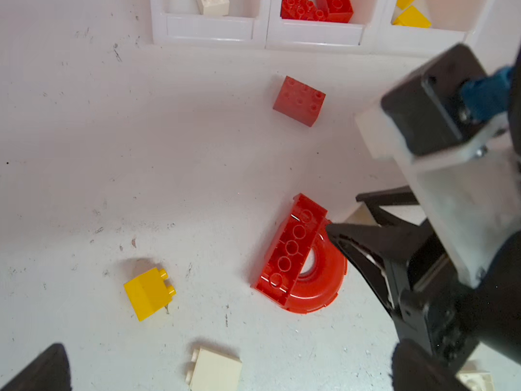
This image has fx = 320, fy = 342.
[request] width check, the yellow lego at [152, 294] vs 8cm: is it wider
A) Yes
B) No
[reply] B) No
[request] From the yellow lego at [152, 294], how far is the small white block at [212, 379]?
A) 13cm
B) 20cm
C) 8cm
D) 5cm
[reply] C) 8cm
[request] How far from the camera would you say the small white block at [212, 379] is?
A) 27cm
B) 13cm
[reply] A) 27cm
